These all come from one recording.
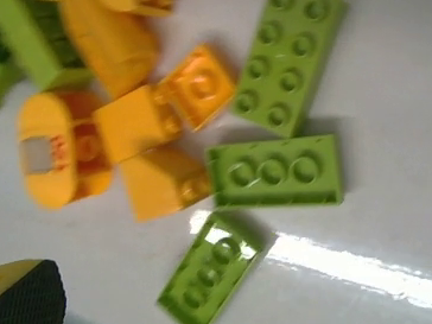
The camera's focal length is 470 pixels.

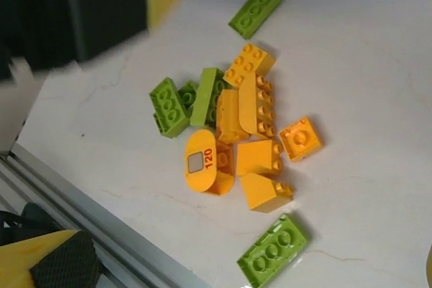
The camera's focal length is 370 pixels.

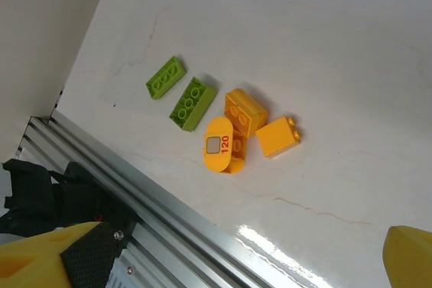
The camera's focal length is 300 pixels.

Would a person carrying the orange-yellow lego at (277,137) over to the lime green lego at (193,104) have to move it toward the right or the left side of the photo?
left

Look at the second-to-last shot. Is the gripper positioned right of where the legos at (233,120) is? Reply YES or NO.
YES

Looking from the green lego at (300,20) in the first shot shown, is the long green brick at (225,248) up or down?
down

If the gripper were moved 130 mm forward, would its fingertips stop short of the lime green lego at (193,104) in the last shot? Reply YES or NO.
YES

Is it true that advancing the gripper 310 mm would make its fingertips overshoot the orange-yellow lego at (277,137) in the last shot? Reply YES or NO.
YES

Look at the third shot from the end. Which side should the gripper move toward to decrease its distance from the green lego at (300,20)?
right

